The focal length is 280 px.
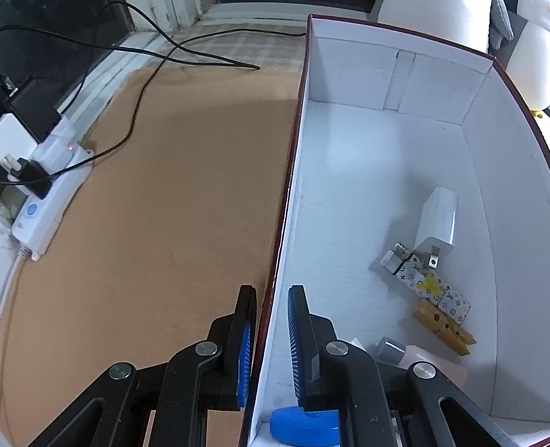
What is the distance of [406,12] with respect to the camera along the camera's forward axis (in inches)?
9.64

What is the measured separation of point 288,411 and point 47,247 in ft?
0.881

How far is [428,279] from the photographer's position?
18.3cm

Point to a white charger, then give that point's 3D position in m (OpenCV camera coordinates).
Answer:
(436, 223), at (0.113, 0.001, 0.176)

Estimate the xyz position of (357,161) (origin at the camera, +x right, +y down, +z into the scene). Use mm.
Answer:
(74, -56, 245)

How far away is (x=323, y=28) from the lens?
20.5 cm

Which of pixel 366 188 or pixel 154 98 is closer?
pixel 366 188

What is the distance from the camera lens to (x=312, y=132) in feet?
0.858

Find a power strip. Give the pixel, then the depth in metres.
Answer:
(44, 200), 0.216 metres

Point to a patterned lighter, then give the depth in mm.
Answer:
[432, 288], 180 mm

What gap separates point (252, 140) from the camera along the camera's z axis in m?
0.262

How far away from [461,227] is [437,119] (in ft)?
0.441

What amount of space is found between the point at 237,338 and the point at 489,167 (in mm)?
265

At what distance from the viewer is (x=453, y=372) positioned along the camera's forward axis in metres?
0.159

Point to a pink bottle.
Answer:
(453, 373)

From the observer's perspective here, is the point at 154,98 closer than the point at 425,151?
No

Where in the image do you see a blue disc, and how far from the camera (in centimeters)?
[303,422], 12.3 centimeters

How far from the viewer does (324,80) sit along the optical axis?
0.258 m

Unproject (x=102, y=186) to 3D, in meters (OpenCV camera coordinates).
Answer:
(-0.177, -0.037, 0.250)

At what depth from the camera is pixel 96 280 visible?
8.13 inches

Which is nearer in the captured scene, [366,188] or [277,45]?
[366,188]

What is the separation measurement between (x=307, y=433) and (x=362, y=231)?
0.493 feet

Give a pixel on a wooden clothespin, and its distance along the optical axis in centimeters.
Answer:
[443,327], 16.6 centimeters
